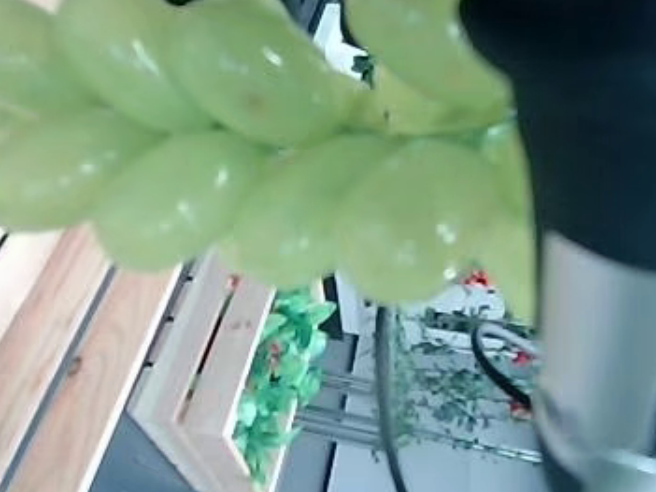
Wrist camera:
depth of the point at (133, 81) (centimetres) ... 11
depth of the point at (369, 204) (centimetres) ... 10
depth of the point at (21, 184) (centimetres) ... 12
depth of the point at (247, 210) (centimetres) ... 11
